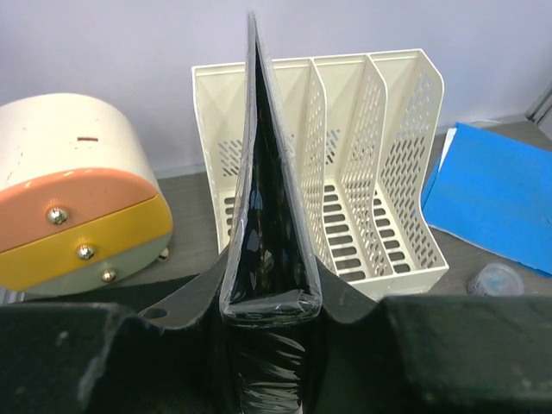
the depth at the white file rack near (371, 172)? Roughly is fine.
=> 51 cm
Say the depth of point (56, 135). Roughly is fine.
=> 40 cm
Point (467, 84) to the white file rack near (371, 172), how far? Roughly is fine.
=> 40 cm
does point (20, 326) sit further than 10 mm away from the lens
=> yep
